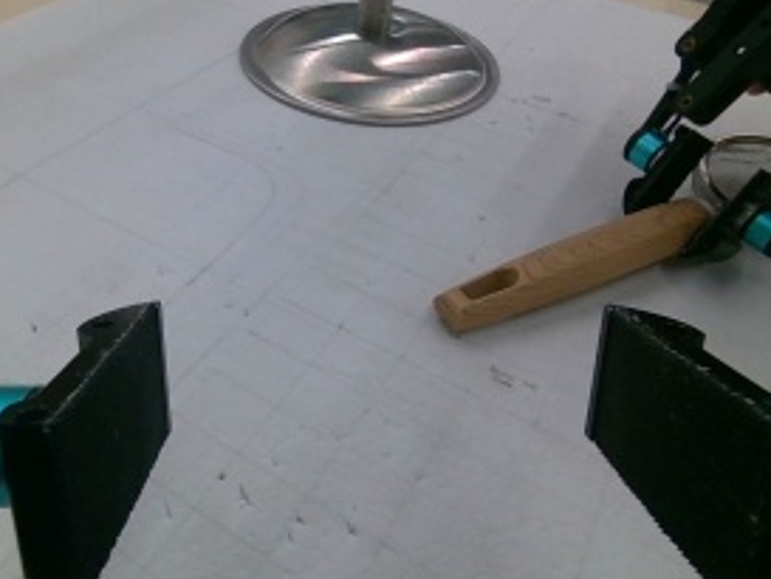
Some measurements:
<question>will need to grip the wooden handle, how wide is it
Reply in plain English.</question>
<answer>My estimate is 19 millimetres.</answer>
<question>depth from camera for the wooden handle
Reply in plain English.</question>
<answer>The depth is 231 millimetres.</answer>
